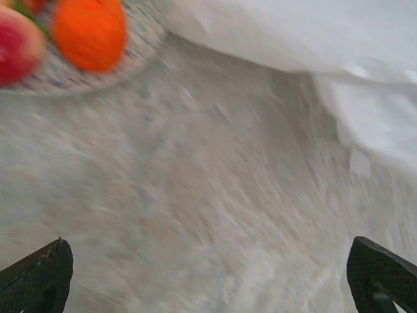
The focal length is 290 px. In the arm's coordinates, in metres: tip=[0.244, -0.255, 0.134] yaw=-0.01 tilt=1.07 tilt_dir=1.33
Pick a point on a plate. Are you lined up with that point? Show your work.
Plate: at (143, 32)
Going straight down, the gripper lands at: (137, 292)
Gap right in the picture: about -0.025 m (measured parallel to the ground, though from here the point appears right of the landing spot)
Gap up in the picture: about 0.242 m
Picture right, in the arm's axes = (cos(yaw), sin(yaw)) = (cos(-0.01), sin(-0.01)) = (1.000, -0.010)
Picture up, in the arm's axes = (-sin(yaw), cos(yaw)) = (0.010, 1.000)
Move = gap right * picture right + gap up * picture up = -0.025 * (1.000, -0.010) + 0.242 * (0.010, 1.000) = (-0.023, 0.242) m
New position = tip + move = (0.244, -0.255) + (-0.023, 0.242) = (0.221, -0.013) m
Length of the move = sqrt((-0.023)^2 + 0.242^2) = 0.243 m
Lined up (within 0.02 m)? 0.243 >= 0.02, so no
